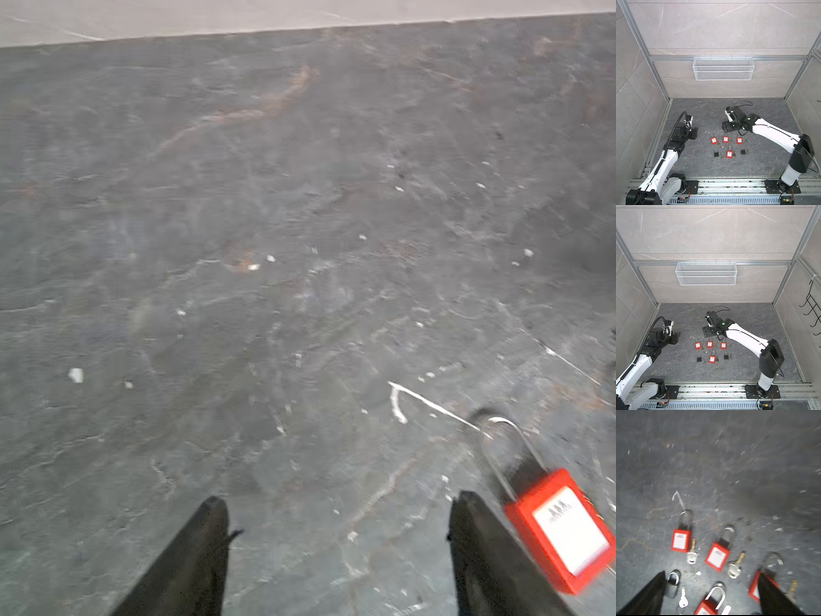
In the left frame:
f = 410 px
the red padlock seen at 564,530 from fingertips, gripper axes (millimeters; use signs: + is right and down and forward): [123, 118, 79]
